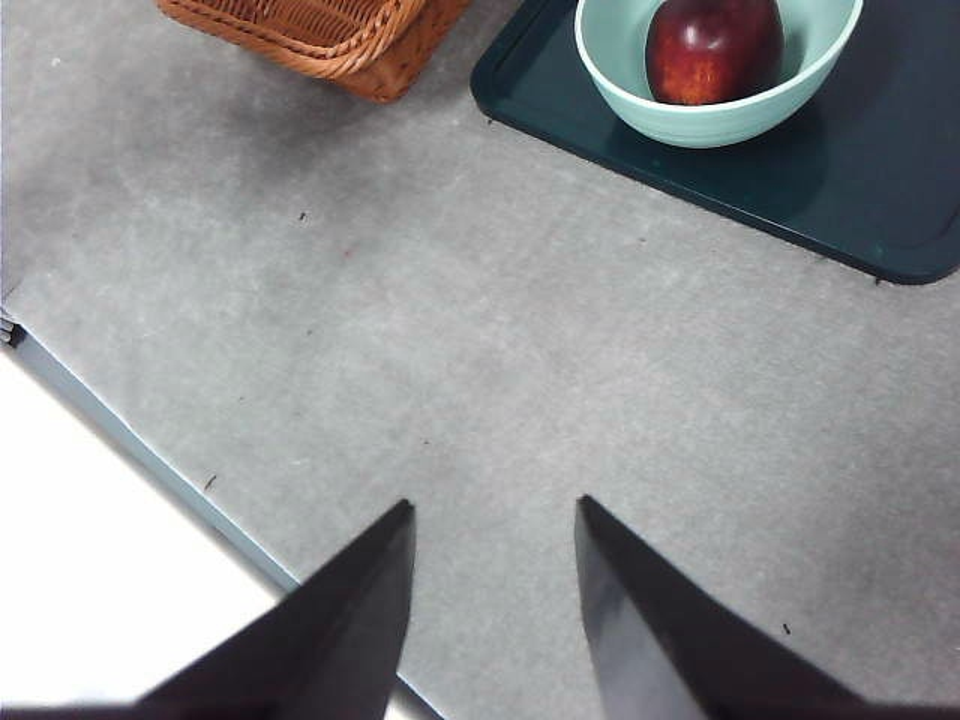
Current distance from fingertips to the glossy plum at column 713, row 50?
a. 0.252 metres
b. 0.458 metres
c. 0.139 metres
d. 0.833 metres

a

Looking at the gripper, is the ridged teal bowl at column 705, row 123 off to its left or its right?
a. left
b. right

b

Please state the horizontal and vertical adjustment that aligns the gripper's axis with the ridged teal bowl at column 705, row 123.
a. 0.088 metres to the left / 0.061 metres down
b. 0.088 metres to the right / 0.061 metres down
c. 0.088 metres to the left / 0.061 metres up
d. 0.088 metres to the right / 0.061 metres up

d

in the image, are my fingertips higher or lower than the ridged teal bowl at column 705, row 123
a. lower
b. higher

a

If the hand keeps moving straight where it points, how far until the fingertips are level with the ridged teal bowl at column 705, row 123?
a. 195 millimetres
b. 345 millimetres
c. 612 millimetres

a

